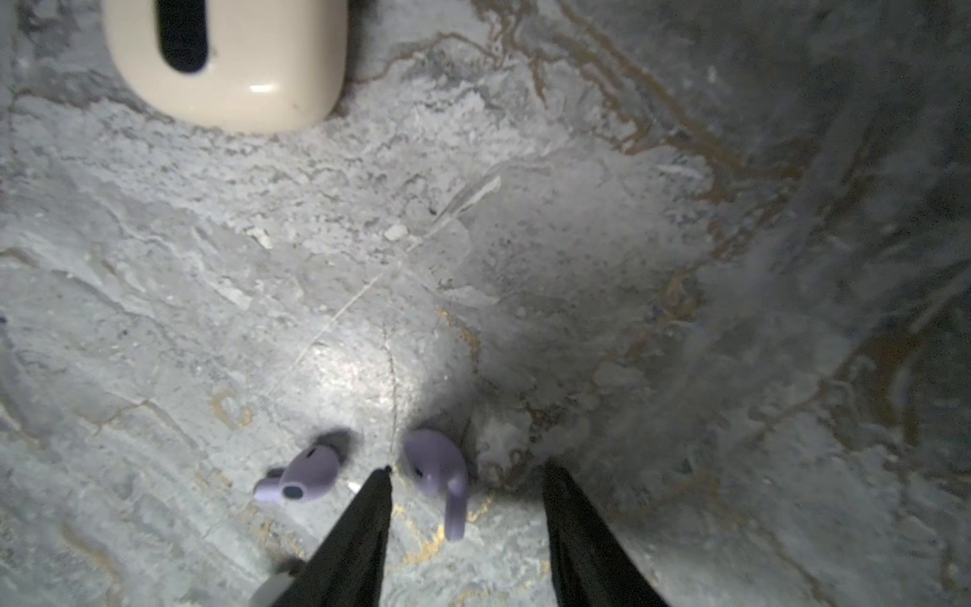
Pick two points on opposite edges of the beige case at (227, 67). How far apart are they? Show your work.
True size: about 5.1 cm
Endpoints: (116, 67), (346, 67)
Apparent size = 346 - 116 = 230 px
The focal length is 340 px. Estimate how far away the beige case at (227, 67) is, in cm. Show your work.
Depth = focal length * true size / apparent size = 340 * 5.1 / 230 = 7.5 cm
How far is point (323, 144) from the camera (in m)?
0.092
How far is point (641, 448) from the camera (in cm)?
9.2
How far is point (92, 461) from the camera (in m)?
0.122
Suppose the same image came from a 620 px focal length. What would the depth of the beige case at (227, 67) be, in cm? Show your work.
Depth = focal length * true size / apparent size = 620 * 5.1 / 230 = 13.7 cm
